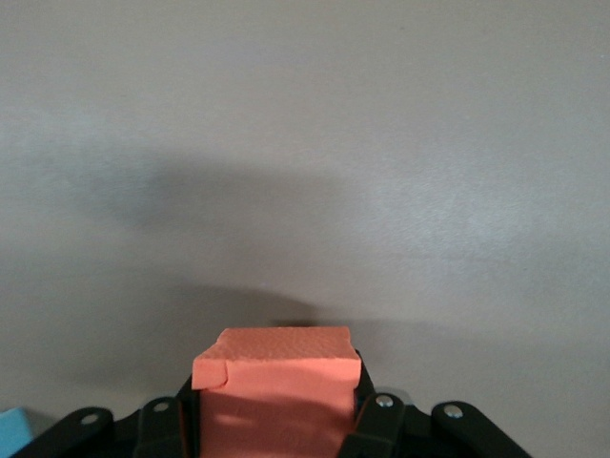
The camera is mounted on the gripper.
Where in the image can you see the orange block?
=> (277, 391)
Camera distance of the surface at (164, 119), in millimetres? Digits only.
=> 201
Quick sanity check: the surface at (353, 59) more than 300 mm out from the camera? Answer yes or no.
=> No.
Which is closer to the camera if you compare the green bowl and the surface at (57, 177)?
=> Not in frame.
